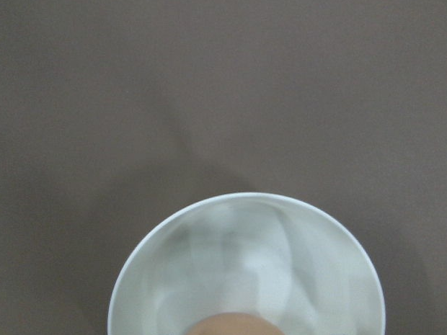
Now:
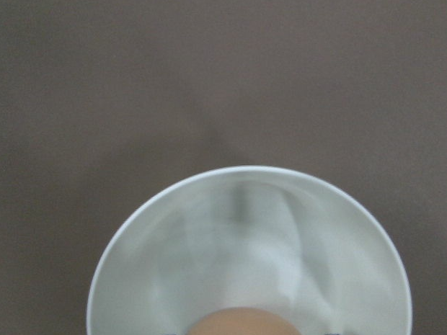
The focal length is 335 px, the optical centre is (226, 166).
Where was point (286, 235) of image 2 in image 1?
[279, 249]
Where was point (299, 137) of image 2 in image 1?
[291, 165]
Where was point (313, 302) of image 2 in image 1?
[301, 308]
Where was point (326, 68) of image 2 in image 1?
[314, 106]
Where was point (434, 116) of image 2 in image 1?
[405, 149]
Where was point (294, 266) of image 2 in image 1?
[285, 277]
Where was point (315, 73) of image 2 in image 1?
[305, 111]
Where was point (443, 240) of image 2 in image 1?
[413, 256]
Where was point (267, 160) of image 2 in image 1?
[263, 183]
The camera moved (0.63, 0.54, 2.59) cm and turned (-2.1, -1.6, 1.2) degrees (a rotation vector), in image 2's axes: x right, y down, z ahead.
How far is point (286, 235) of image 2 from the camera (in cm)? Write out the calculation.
In image 1: (279, 249)
Lens distortion: small
Corrected for the turn = (279, 249) rotated by (2.1, 1.6, -1.2) degrees = (290, 235)
Shift in x = 290 - 286 = 4 px, too small to triangulate
Estimated depth ≈ 16.6 cm
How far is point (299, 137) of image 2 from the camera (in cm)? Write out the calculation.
In image 1: (291, 165)
Lens distortion: small
Corrected for the turn = (291, 165) rotated by (2.1, 1.6, -1.2) degrees = (301, 151)
Shift in y = 151 - 137 = 14 px
Pixels from centre = 151 - 166 = -15 px
Depth = (focal length × move down - pixels from centre × move ahead) / shift = (335 × 0.54 - (-15) × 2.59) / 14 = (180.9 - (-38.85)) / 14 = 219.75 / 14 = 15.7 cm
